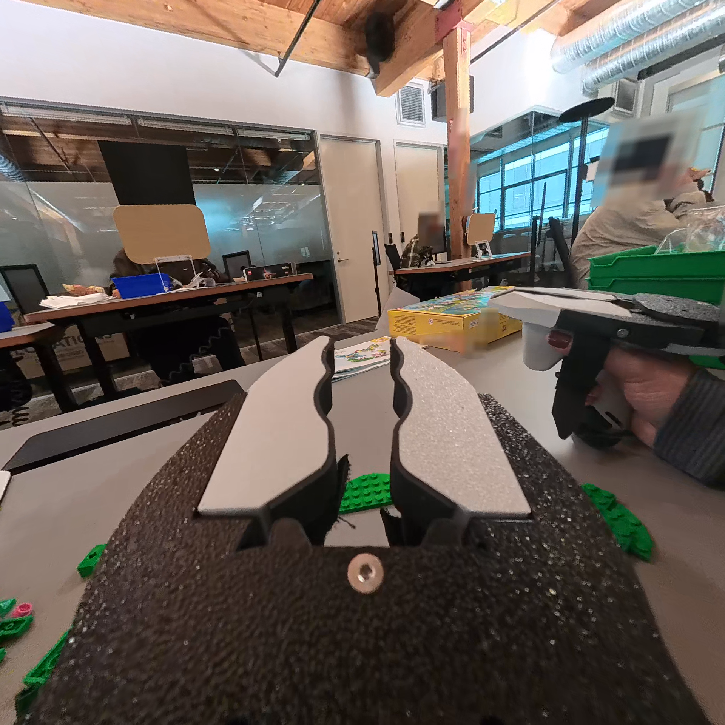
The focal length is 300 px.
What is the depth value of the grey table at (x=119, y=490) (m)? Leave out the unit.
0.266
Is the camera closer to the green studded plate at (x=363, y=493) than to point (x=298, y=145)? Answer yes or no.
Yes
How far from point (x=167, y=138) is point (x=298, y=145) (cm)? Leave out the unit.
139.9
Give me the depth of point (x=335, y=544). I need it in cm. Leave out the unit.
19.0
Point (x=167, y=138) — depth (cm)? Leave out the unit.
306.3
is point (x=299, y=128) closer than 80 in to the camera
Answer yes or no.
No
